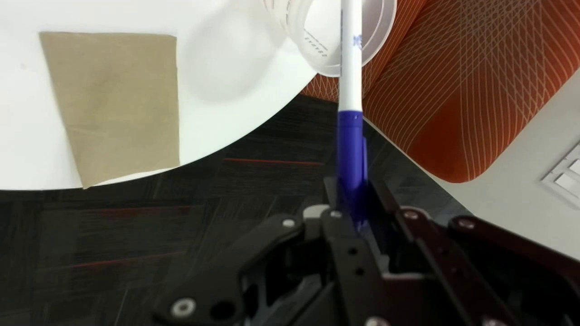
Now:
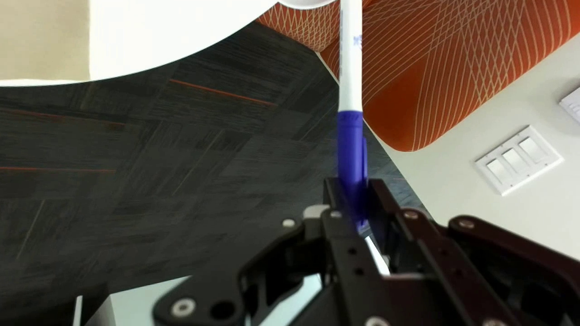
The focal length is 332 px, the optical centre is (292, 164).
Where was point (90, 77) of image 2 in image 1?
[180, 163]
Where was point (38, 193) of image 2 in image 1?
[122, 283]
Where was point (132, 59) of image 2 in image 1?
[209, 143]
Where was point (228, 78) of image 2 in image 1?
[275, 147]
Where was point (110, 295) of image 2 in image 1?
out of view
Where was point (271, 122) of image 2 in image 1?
[321, 180]
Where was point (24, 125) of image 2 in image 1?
[109, 221]
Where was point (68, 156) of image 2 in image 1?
[145, 244]
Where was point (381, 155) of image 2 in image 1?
[440, 194]
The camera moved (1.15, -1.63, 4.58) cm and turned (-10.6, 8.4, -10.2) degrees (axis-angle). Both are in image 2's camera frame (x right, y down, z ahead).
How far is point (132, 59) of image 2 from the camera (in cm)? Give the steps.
In image 1: (209, 143)
Lens distortion: small
With the camera's turn undone = (209, 143) rotated by (10.6, -8.4, 10.2) degrees = (162, 57)
Parallax in x = 162 - 132 = 30 px
Pixels from centre = 162 - 292 = -130 px
Depth = (focal length × move right - pixels from centre × move ahead) / parallax = (332 × 1.15 - (-130) × 4.58) / 30 = (381.8 - (-595.4)) / 30 = 977.2 / 30 = 32.6 cm
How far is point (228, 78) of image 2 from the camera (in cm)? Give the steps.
In image 1: (275, 147)
Lens distortion: small
With the camera's turn undone = (275, 147) rotated by (10.6, -8.4, 10.2) degrees = (234, 76)
Parallax in x = 234 - 228 = 6 px, too small to triangulate
Depth ≈ 135.1 cm
